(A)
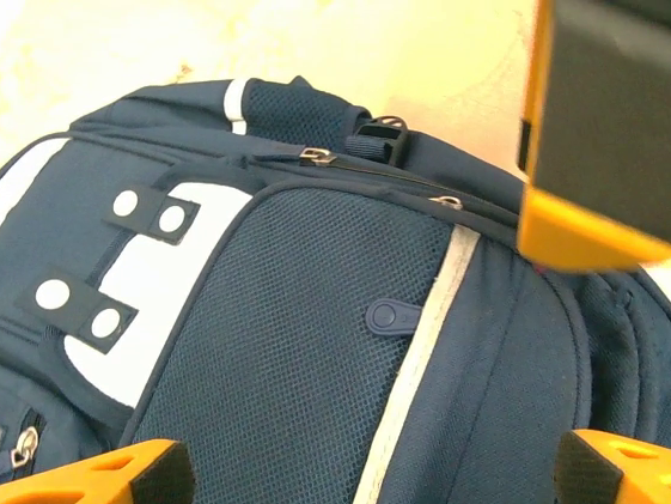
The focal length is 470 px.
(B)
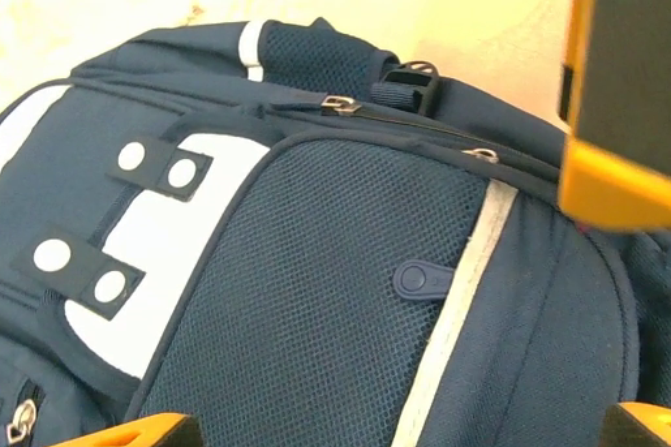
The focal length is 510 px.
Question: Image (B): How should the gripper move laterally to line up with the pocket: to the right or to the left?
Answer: left

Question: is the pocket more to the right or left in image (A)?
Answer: left

